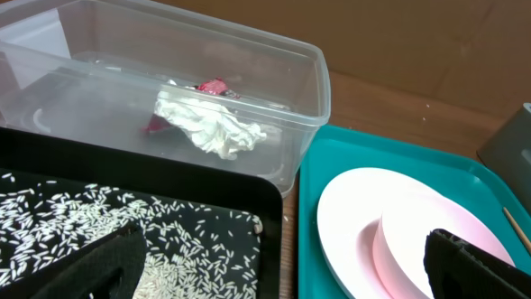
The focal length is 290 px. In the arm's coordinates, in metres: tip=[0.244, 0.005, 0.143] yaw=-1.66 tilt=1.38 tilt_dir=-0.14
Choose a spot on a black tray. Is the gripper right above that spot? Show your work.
Black tray: at (36, 154)
Where the gripper would land: below the picture
Error right in the picture: about -0.185 m
Error up in the picture: about 0.132 m
Picture right, in the arm's axes = (cos(yaw), sin(yaw)) = (cos(-1.66), sin(-1.66)) = (-0.089, -0.996)
Picture up, in the arm's axes = (-sin(yaw), cos(yaw)) = (0.996, -0.089)
Move = error right * picture right + error up * picture up = -0.185 * (-0.089, -0.996) + 0.132 * (0.996, -0.089) = (0.148, 0.173) m
New position = tip + move = (0.244, 0.005) + (0.148, 0.173) = (0.392, 0.178) m
Distance to move = sqrt(0.148^2 + 0.173^2) = 0.228 m
Lined up (within 0.02 m)? 0.228 >= 0.02, so no
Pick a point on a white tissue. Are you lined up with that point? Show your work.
White tissue: at (218, 135)
Where the gripper would land: below the picture
Error right in the picture: about -0.040 m
Error up in the picture: about 0.163 m
Picture right, in the arm's axes = (cos(yaw), sin(yaw)) = (cos(-1.66), sin(-1.66)) = (-0.089, -0.996)
Picture up, in the arm's axes = (-sin(yaw), cos(yaw)) = (0.996, -0.089)
Move = error right * picture right + error up * picture up = -0.040 * (-0.089, -0.996) + 0.163 * (0.996, -0.089) = (0.166, 0.025) m
New position = tip + move = (0.244, 0.005) + (0.166, 0.025) = (0.410, 0.030) m
Distance to move = sqrt(0.166^2 + 0.025^2) = 0.168 m
Lined up (within 0.02 m)? 0.168 >= 0.02, so no
